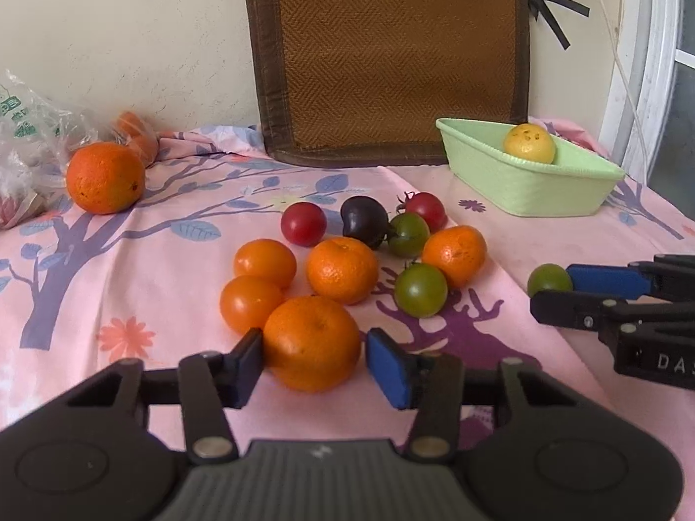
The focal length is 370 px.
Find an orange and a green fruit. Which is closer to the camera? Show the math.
Orange: at (310, 336), depth ≈ 13.7 cm
Green fruit: at (420, 287), depth ≈ 17.8 cm
Compare the depths: 13.7 < 17.8
Closer to the camera: orange
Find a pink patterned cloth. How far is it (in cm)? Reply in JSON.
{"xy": [65, 294], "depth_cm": 18.8}
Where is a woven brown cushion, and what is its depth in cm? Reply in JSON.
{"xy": [387, 23], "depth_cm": 37.9}
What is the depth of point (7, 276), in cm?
19.8
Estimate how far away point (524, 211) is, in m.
0.283
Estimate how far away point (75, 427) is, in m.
0.056
